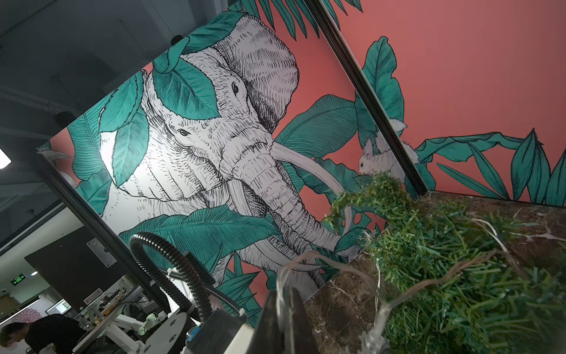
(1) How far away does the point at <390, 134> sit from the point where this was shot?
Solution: 78.6 centimetres
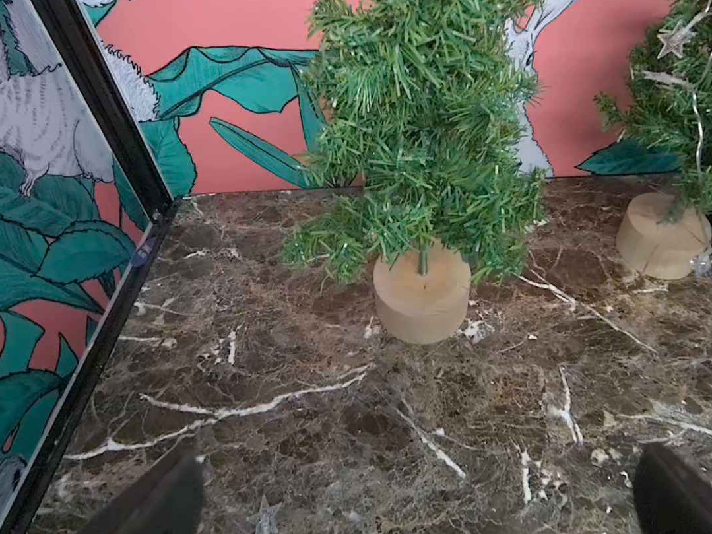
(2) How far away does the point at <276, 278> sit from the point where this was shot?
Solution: 57.1 centimetres
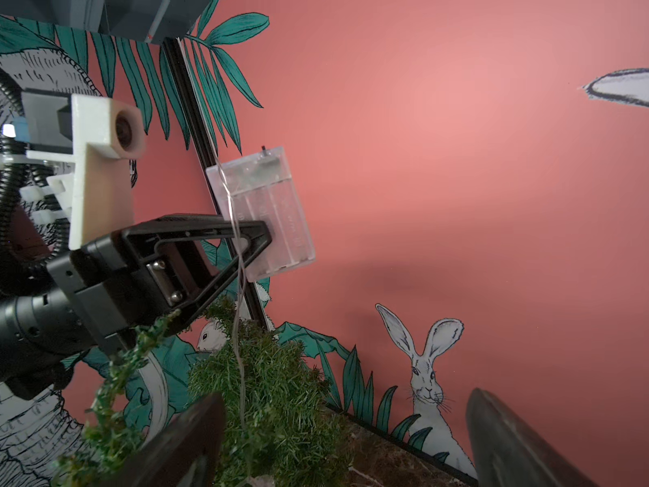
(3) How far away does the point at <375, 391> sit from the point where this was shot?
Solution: 60.0 centimetres
